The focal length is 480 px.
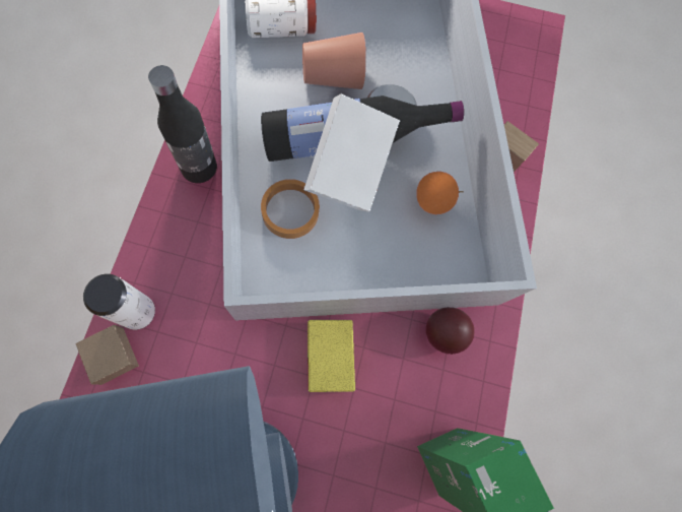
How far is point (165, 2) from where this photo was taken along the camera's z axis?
70.04 inches

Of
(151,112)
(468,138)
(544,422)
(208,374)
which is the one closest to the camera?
(208,374)

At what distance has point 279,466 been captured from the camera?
46.5 centimetres

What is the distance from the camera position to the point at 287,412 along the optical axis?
0.671m

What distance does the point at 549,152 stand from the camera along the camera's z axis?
174.0cm

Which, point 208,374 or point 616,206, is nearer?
point 208,374

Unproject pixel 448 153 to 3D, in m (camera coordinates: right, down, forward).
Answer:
(0.177, -0.170, 0.809)

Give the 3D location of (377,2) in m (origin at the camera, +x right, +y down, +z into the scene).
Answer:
(0.065, -0.468, 0.886)

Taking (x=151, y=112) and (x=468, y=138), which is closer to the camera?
(x=468, y=138)

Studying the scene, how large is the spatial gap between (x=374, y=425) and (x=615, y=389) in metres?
1.166

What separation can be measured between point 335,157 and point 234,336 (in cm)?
29.7

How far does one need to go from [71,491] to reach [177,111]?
493 mm

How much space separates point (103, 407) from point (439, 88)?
772mm

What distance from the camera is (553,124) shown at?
1.775m

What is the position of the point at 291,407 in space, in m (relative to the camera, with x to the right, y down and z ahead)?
(-0.071, 0.216, 0.674)

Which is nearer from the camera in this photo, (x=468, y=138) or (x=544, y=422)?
(x=468, y=138)

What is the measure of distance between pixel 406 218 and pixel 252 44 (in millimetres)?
417

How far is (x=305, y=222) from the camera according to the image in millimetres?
751

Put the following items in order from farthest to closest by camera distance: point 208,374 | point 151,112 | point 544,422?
point 151,112
point 544,422
point 208,374

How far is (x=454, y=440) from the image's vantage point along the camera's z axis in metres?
0.621

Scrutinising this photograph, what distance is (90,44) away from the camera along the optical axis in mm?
1698

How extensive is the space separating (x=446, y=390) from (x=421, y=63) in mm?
557

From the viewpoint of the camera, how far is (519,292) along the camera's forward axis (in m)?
0.649
